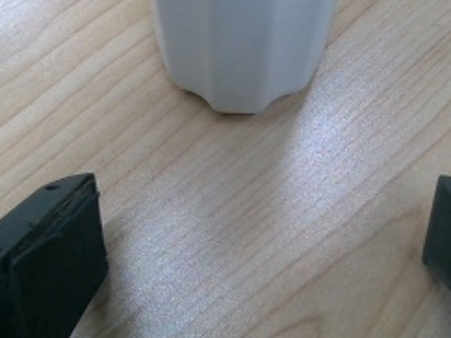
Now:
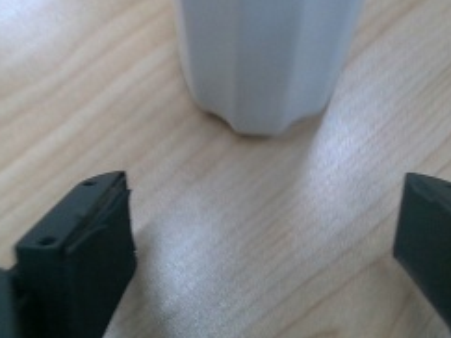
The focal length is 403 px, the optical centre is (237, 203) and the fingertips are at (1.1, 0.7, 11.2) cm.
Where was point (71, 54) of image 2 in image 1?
[42, 32]
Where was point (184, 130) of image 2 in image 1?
[161, 110]
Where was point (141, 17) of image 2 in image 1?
out of view
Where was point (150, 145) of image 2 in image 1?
[125, 126]
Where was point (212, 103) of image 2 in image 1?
[189, 84]
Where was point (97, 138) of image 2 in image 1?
[68, 118]
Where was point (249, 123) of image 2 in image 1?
[228, 103]
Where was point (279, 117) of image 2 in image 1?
[259, 98]
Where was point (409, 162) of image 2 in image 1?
[397, 140]
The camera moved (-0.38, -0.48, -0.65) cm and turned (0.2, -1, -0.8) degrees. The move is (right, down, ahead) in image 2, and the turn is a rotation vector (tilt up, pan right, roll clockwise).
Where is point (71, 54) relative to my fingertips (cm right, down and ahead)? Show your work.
Same point in image 1: (42, 32)
Lens distortion: small
Without the rotation = (42, 32) rotated by (-0.2, 1, 0.8) degrees = (53, 32)
Shift in y = 32 − 54 = -22 px
Pixels from centre = 32 − 203 = -171 px
Depth = (focal length × move down − pixels from centre × move ahead) / shift = (403 × (-0.48) − (-171) × (-0.65)) / (-22) = (-193.44 − 111.15) / (-22) = -304.59 / (-22) = 13.8 cm
Right of the camera = (x − centre x) × depth / focal length = (71 − 237) × 13.8 / 403 = -5.7 cm
Down from the camera = (y − centre y) × depth / focal length = (54 − 203) × 13.8 / 403 = -5.1 cm
Offset = (right, down, depth) − fingertips = (-5.7, -5.1, 13.8) − (1.1, 0.7, 11.2) = (-6.8, -5.8, 2.6) cm
Would closing now pinch that exact spot? no
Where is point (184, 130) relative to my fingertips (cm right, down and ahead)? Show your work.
Same point in image 1: (161, 110)
Lens distortion: small
Without the rotation = (161, 110) rotated by (-0.2, 1, 0.8) degrees = (170, 111)
Shift in y = 111 − 130 = -19 px
Pixels from centre = 111 − 203 = -92 px
Depth = (focal length × move down − pixels from centre × move ahead) / shift = (403 × (-0.48) − (-92) × (-0.65)) / (-19) = (-193.44 − 59.8) / (-19) = -253.24 / (-19) = 13.3 cm
Right of the camera = (x − centre x) × depth / focal length = (184 − 237) × 13.3 / 403 = -1.7 cm
Down from the camera = (y − centre y) × depth / focal length = (130 − 203) × 13.3 / 403 = -2.4 cm
Offset = (right, down, depth) − fingertips = (-1.7, -2.4, 13.3) − (1.1, 0.7, 11.2) = (-2.8, -3.1, 2.1) cm
Would closing now pinch that exact spot? no
